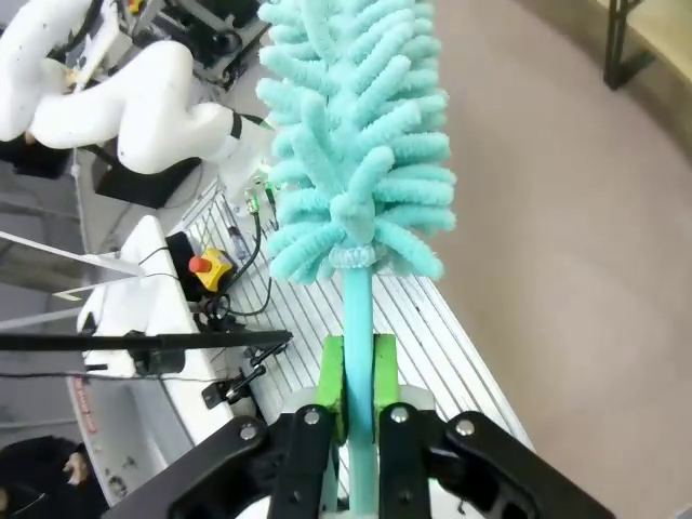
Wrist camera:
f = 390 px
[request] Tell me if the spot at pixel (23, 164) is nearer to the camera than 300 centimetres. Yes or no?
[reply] Yes.
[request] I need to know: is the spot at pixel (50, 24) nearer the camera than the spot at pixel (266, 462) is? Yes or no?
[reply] No.
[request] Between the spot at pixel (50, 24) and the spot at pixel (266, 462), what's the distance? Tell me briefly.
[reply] 76.8 centimetres or so.
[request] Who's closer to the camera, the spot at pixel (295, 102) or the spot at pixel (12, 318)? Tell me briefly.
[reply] Closer: the spot at pixel (295, 102)
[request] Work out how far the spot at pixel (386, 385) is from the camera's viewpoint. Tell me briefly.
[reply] 11.8 centimetres, roughly.
